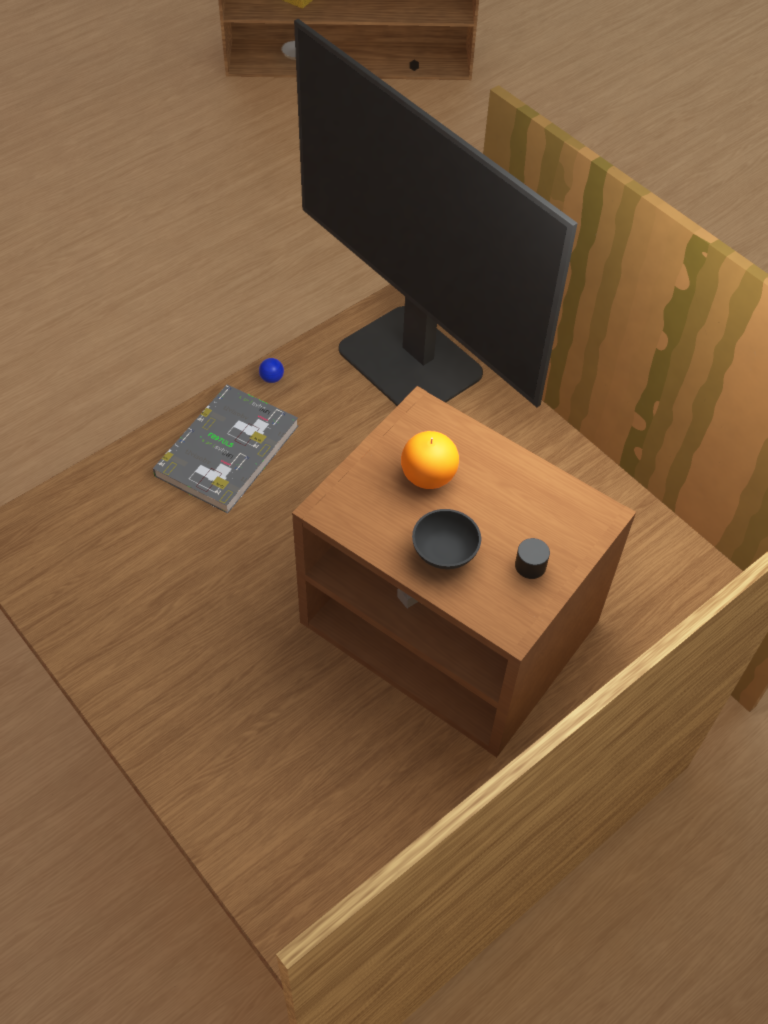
How much distance lies between the cylinder located at x=532, y=558 and the ball located at x=271, y=370, point to point, in meters? Number only. -> 0.72
What distance separates the ball located at x=271, y=370 from the camera, in meters? Number only. -> 1.97
distance from camera to the bowl located at x=446, y=538, in meters? Number only. -> 1.48
What distance separates the bowl located at x=446, y=538 from the book located at x=226, y=448, in meters? Number only. -> 0.55
please estimate depth for the cylinder located at x=532, y=558
Give it in meters. Number only. -> 1.43
Which one is farther, camera-wise: the book located at x=226, y=448 or pixel x=513, y=568? -> book located at x=226, y=448
Give me the depth of pixel x=207, y=110. Give it in meters. Number only. -> 3.46
At what distance from the camera does pixel x=312, y=183 appear, in meters? Number only. -> 1.96
